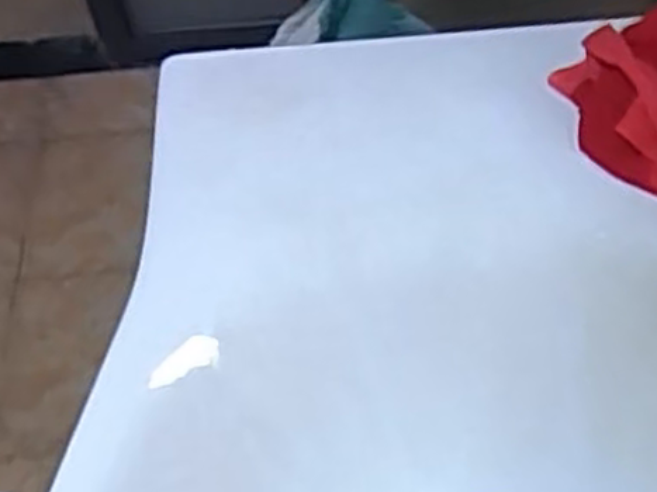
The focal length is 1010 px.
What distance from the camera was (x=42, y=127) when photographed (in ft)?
6.068

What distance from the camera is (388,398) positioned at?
51.3 centimetres

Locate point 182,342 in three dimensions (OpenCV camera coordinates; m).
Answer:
(-0.072, 0.048, 0.506)

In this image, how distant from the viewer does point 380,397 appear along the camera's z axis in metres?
0.514

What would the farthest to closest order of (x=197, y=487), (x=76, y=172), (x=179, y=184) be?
(x=76, y=172) → (x=179, y=184) → (x=197, y=487)

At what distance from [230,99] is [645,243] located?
0.242m

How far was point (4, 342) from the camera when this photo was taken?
5.117ft

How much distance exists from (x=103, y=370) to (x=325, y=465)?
0.119m

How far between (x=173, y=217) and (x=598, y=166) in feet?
0.740

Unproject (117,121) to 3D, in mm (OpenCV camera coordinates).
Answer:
(-368, -217, 1824)

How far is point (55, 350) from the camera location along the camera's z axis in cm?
151.9

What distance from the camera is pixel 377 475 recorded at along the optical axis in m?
0.507

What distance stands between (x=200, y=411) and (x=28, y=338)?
1103mm

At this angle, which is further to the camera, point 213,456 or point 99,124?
point 99,124

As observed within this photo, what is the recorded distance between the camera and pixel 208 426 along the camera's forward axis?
1.638 feet

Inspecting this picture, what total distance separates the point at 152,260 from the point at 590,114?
0.798 feet

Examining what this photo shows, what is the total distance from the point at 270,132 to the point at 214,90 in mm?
48

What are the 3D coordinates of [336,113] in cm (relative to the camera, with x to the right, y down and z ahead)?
(0.5, -7.3, 56.6)

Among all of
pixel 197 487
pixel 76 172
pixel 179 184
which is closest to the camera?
pixel 197 487

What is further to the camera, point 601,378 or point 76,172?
point 76,172

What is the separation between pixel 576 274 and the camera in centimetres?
51.6

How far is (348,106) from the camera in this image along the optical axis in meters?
0.567
